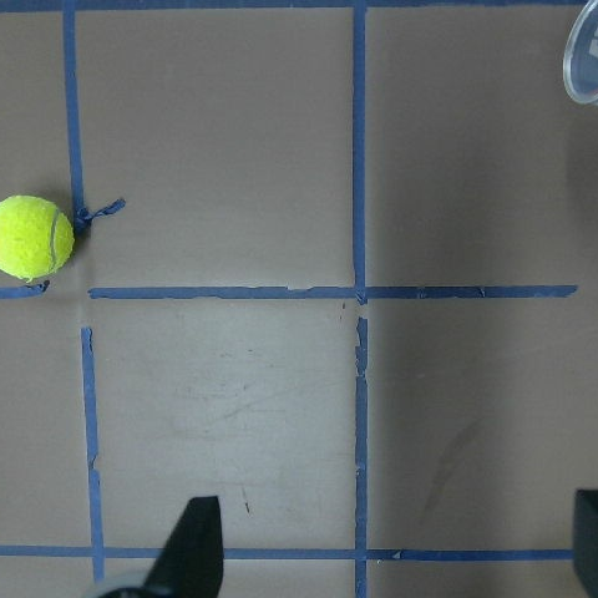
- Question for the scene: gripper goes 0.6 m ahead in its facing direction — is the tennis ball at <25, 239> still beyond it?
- No
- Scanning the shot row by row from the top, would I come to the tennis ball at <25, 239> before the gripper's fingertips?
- Yes
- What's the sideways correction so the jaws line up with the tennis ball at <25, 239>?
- 262 mm to the left
